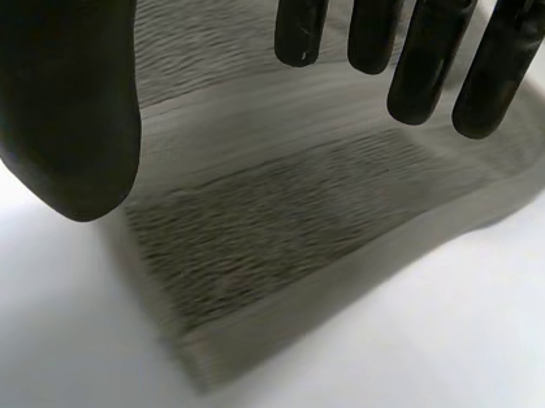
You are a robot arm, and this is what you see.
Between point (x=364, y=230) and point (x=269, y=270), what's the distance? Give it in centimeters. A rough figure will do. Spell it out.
six centimetres

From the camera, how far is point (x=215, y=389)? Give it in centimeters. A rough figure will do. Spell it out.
sixteen centimetres

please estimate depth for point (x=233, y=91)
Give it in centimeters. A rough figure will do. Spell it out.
twenty-five centimetres

